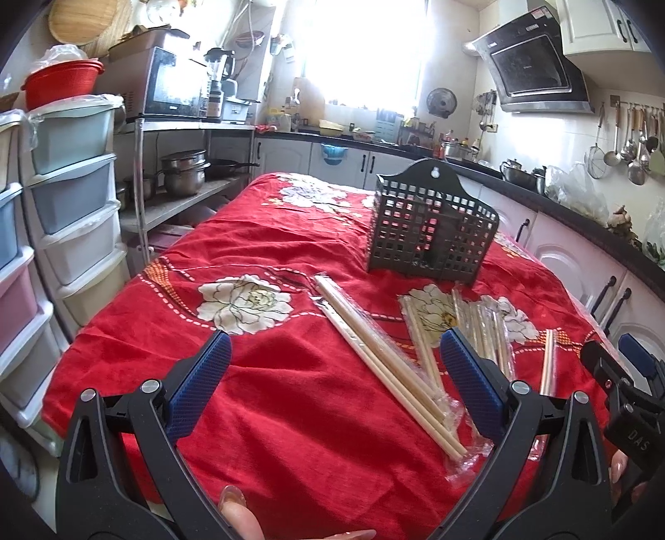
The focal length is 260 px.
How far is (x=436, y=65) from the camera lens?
67.76 inches

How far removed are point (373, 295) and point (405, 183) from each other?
0.180m

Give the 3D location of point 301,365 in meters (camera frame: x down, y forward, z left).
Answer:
(0.074, 0.177, 0.022)

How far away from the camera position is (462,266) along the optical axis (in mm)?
343

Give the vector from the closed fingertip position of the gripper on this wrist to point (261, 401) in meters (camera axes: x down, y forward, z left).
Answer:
(0.056, 0.019, 0.047)

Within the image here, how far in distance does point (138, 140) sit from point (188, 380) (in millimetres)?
865

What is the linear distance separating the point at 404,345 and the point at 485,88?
252.4 cm

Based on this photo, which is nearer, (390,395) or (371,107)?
(390,395)

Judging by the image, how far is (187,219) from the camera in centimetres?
118.3

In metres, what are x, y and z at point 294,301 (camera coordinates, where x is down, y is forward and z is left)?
(0.038, 0.265, 0.039)

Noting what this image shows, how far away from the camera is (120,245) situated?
2.169 ft

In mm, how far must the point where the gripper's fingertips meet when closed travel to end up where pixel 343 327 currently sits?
106

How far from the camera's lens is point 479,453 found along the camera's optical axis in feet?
0.392

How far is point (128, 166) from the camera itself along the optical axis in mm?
876

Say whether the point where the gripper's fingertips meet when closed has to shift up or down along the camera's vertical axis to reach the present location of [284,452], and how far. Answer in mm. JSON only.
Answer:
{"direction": "down", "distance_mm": 70}

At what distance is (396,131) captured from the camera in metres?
2.050

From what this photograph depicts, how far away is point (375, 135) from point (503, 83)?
1.232 metres

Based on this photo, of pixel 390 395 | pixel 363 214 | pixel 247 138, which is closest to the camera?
pixel 390 395

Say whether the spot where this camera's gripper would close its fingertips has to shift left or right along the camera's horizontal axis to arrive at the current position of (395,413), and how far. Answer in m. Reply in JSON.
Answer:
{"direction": "right", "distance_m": 0.043}

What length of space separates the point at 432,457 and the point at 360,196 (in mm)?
619

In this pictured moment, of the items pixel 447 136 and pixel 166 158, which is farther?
pixel 447 136

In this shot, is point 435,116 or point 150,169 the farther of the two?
point 435,116

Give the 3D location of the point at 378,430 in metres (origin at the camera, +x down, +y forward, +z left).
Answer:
(0.103, 0.133, -0.029)

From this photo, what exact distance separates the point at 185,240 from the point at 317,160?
1538mm

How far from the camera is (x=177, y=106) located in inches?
28.72

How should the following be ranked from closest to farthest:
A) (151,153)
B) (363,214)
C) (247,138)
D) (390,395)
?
1. (390,395)
2. (363,214)
3. (151,153)
4. (247,138)

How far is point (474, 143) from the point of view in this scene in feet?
5.574
